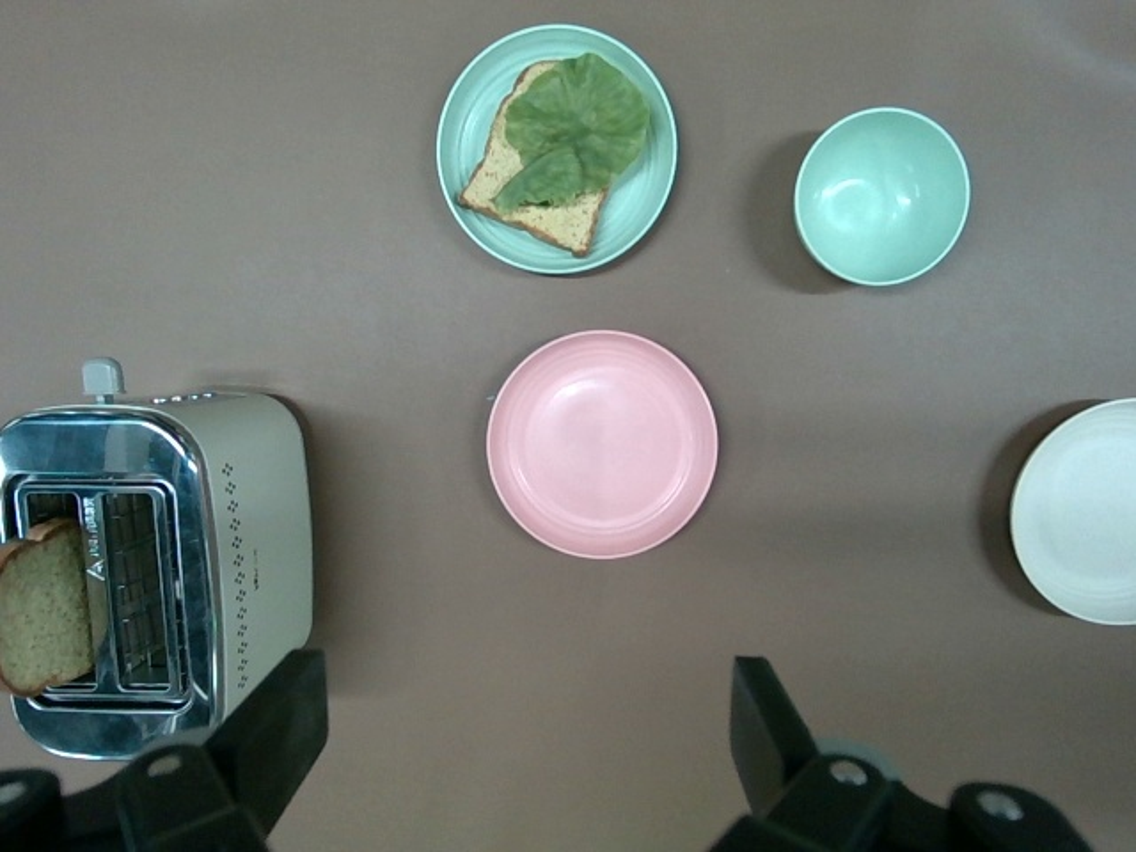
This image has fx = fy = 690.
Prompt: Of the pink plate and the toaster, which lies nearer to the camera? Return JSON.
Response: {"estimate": "toaster"}

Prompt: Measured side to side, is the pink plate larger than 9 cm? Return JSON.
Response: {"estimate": true}

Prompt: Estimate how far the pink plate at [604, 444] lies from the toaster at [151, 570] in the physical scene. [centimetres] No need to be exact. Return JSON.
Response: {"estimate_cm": 36}

